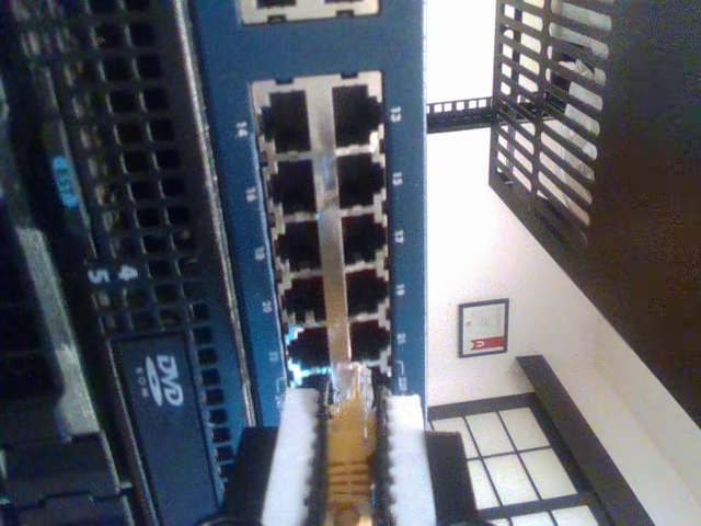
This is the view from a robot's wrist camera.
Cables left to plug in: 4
Question: Checking: how far is the port block at (330,219) from my camera right now? (Unit: mm) Digits only.
Answer: 148

Question: How far apart, point to point, are point (412,235) and the port block at (330,219)? (Unit: mm) Digits only.
Answer: 19

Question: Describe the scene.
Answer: A gripper is in front of a blue panel with two columns of numbered network ports, next to dark equipment with a perforated front and a DVD logo. The view is turned sideways, with a white wall, a framed certificate and a paned window in the background. A dark slatted structure is at the upper right.

Question: Point (508,354) is how far from the camera? (Unit: mm) Digits only.
Answer: 5434

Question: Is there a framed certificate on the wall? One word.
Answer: Yes

Question: Measure the straight-line distance from point (83,378) to point (610,433). (Unit: mm) Digits only.
Answer: 4930

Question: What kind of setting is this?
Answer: Indoors, at a rack of network equipment

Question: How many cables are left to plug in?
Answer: 4 cables

